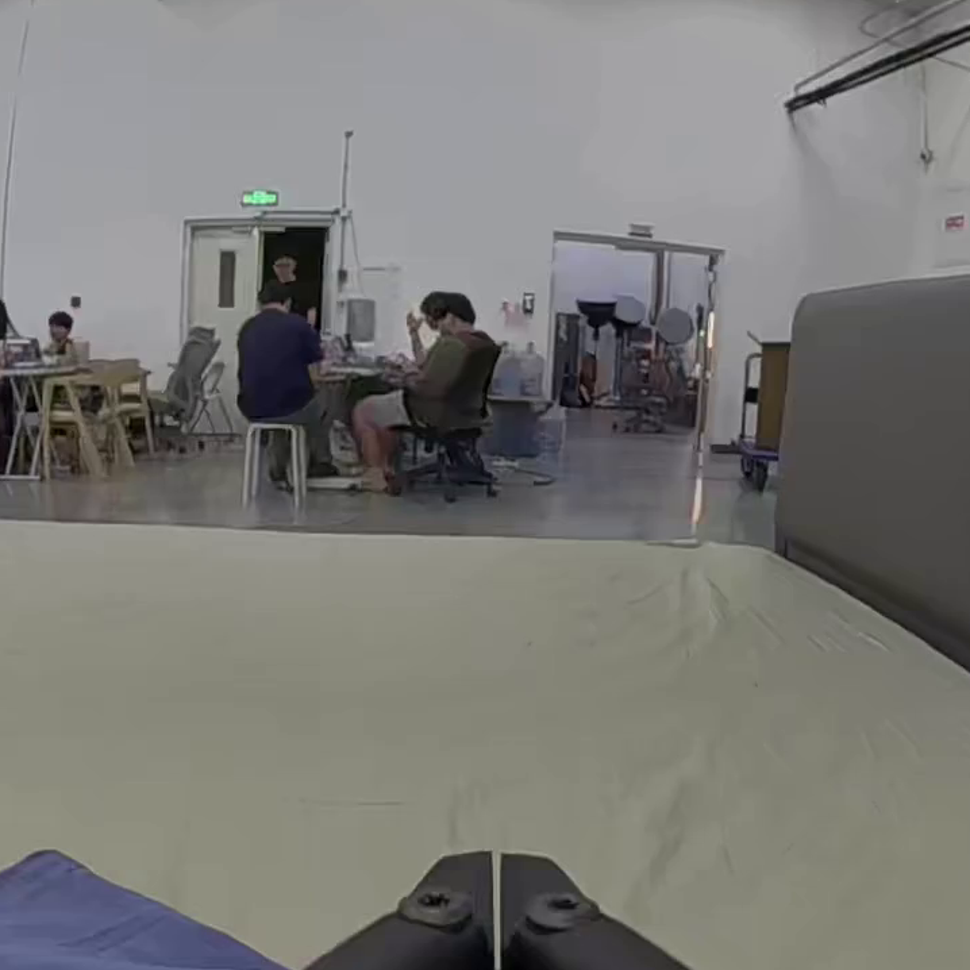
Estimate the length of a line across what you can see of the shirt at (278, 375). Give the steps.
True span ≈ 58.8 cm
Edge pixels: (278, 311), (278, 419)
Span in pixels = 419 - 311 = 108 px
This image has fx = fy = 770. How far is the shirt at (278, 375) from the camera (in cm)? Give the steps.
Distance = focal length · true span / span in pixels = 770 · 58.8 / 108 = 419.2 cm
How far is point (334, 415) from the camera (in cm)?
443.3
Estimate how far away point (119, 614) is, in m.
0.923
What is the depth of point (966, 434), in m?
0.879
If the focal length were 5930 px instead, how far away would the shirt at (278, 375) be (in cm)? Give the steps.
Distance = focal length · true span / span in pixels = 5930 · 58.8 / 108 = 3228.6 cm
